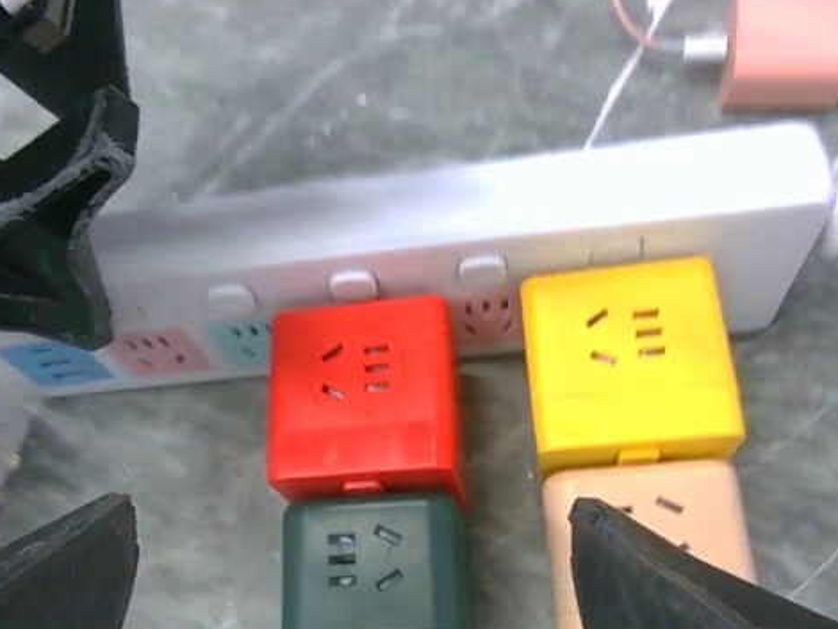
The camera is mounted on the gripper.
[request] If the image were rotated 90 degrees counterclockwise, would the long white power strip be below or above the yellow cube at x=624, y=330?
[reply] below
[request] Suppose the long white power strip gets packed so it sits right over the yellow cube at x=624, y=330. In the photo, does the long white power strip move left or right?
[reply] right
[request] Plotting raw top-origin pixel (x, y) centers on a standard y-up chart, which point sits nearer the chart's bottom, the red cube adapter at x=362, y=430 or the long white power strip?
[reply] the long white power strip
